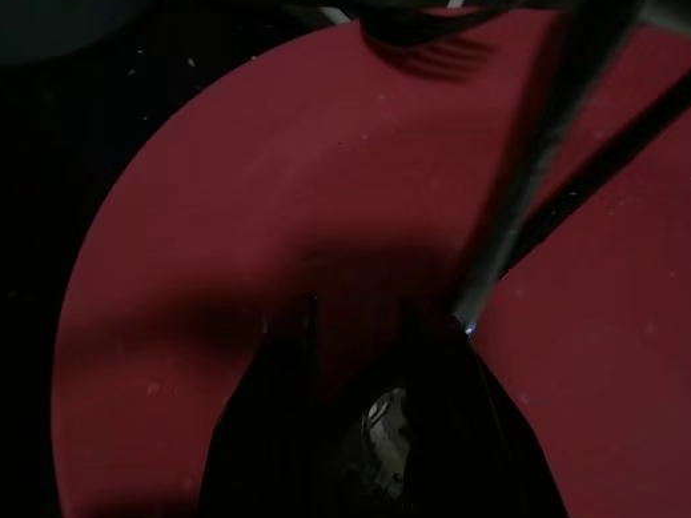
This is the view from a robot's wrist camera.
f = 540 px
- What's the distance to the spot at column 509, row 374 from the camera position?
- Approx. 12.9 cm.
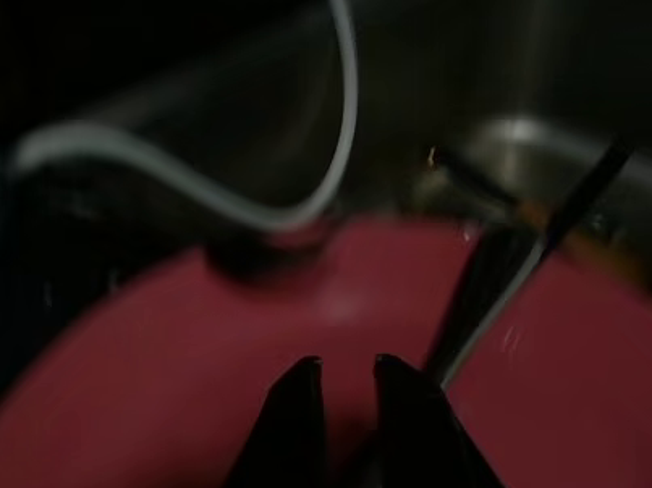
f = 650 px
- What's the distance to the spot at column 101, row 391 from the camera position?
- Approx. 19.6 cm.
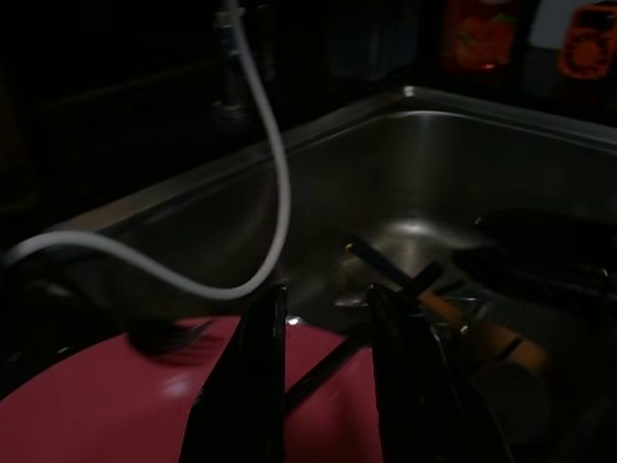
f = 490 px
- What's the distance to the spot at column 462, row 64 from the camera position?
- Approx. 67.9 cm.
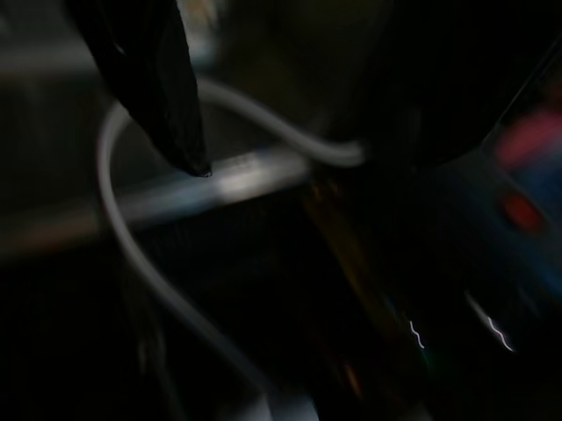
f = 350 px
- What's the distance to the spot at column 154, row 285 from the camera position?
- Approx. 33.5 cm.
